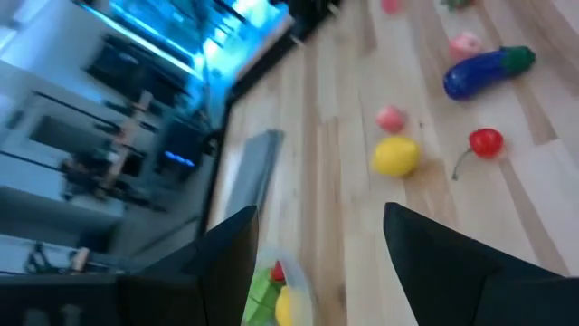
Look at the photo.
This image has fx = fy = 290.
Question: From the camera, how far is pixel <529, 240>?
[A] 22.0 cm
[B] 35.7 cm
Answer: [A]

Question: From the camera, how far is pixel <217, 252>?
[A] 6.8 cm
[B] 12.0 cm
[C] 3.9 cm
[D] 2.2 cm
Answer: [A]

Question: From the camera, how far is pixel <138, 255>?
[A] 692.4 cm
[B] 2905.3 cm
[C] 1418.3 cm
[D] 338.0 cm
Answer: [D]

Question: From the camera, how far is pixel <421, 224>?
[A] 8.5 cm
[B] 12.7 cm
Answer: [A]

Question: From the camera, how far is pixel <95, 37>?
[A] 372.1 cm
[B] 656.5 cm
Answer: [A]

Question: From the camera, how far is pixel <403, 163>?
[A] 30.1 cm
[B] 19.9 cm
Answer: [A]

